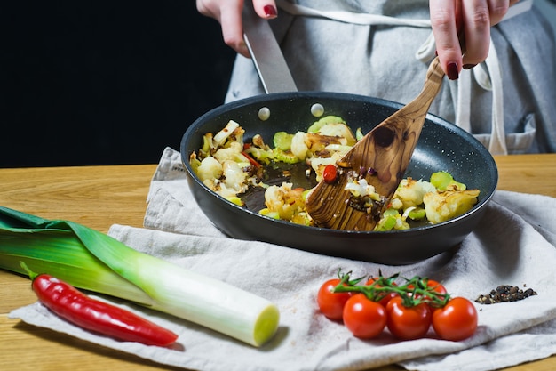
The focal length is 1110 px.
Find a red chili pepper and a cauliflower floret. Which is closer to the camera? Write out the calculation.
Red chili pepper: at (98, 313), depth ≈ 81.3 cm
Cauliflower floret: at (448, 204), depth ≈ 94.8 cm
Comparison: 81.3 < 94.8
Closer: red chili pepper
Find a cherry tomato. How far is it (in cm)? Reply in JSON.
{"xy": [456, 319], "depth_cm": 81.0}
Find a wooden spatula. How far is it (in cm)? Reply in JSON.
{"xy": [375, 164], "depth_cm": 95.4}
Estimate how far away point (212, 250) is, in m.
0.906
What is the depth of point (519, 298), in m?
0.888
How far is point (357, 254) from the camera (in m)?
0.882
